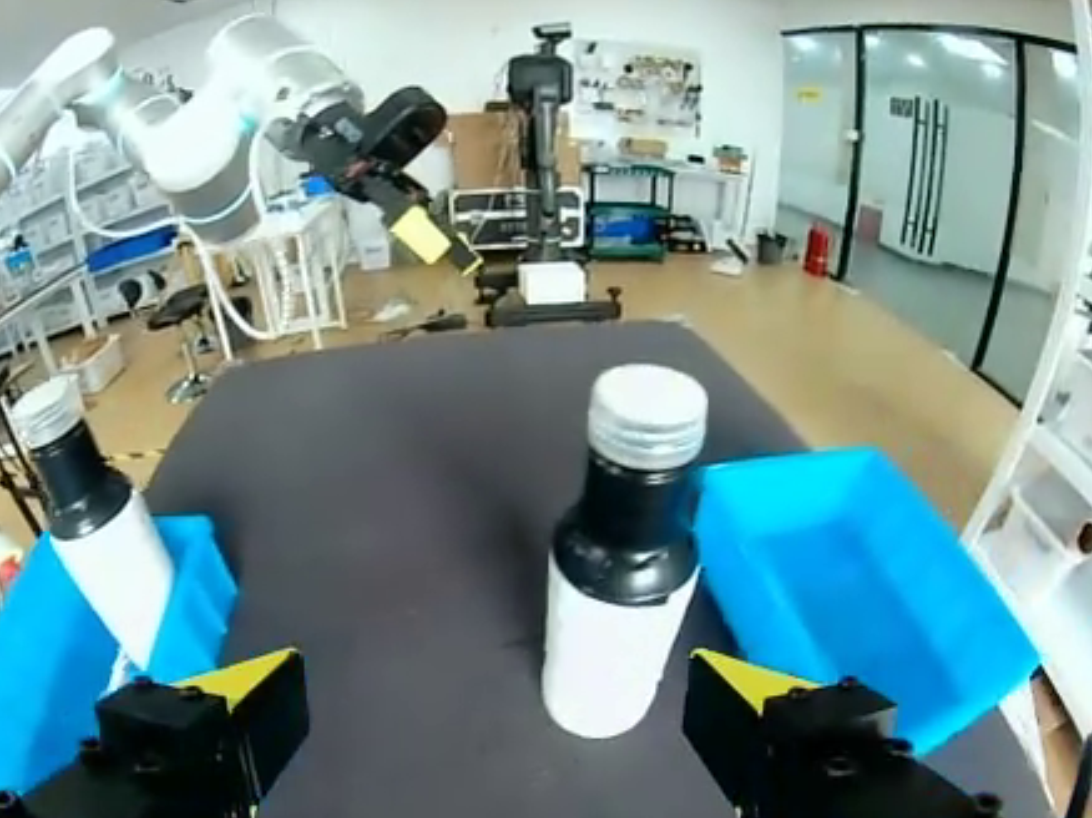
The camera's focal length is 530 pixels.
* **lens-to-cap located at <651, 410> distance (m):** 0.165
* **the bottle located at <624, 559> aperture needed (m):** 0.058
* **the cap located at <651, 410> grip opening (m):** 0.039
